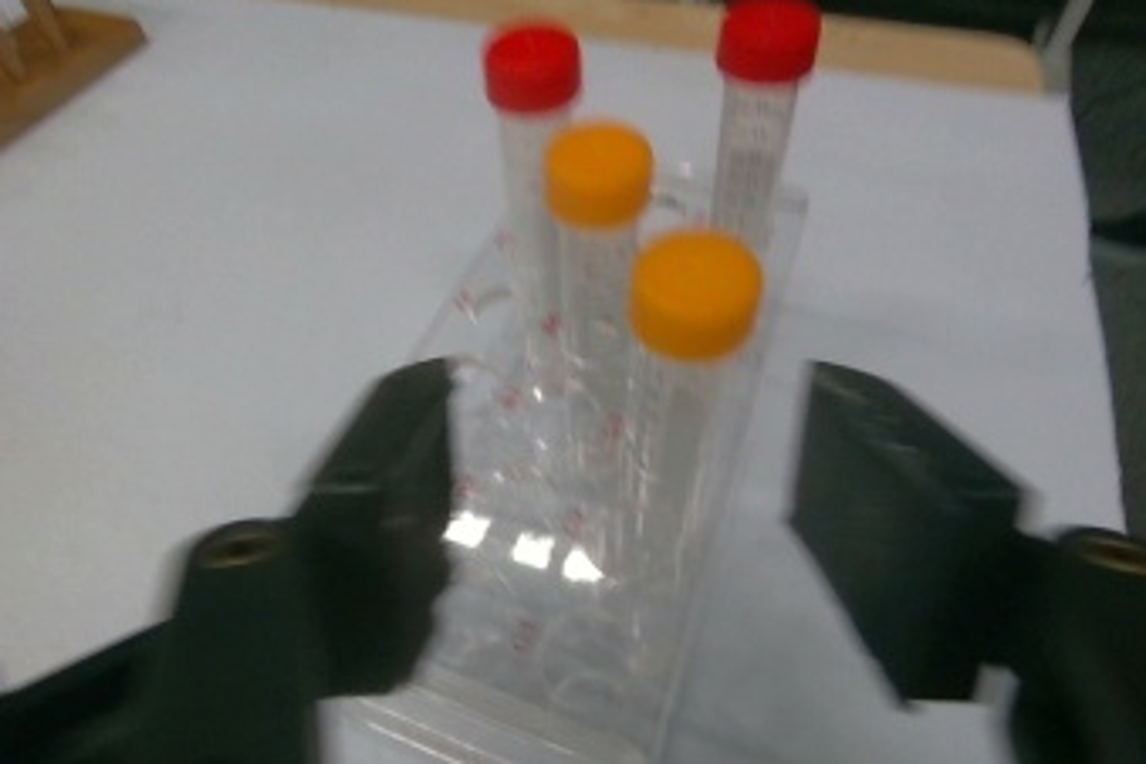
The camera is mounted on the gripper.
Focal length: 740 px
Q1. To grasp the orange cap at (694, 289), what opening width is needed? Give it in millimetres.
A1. About 20 mm

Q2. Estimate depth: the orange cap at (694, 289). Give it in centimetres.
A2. About 11.4 cm

